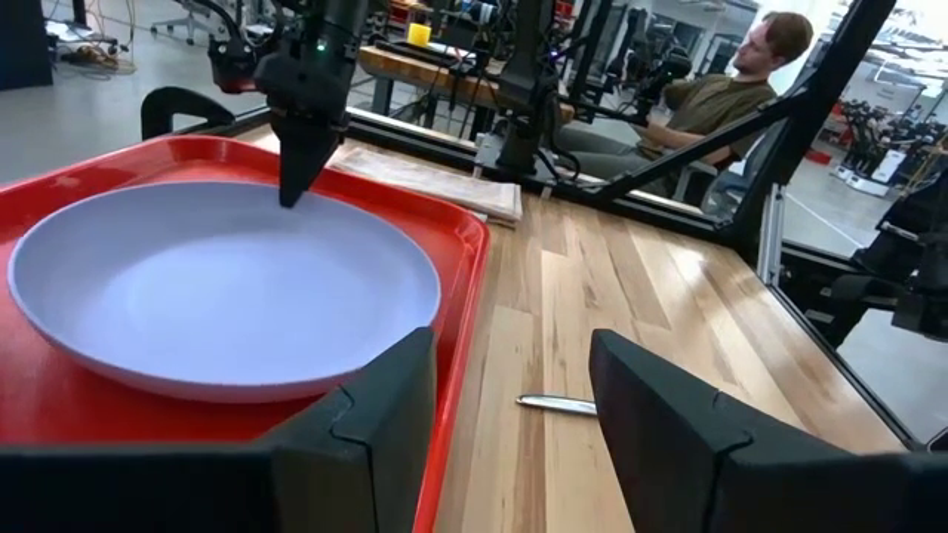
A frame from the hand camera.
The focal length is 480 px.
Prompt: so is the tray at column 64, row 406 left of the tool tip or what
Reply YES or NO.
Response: YES.

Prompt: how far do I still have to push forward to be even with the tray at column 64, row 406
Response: About 104 millimetres along the axis.

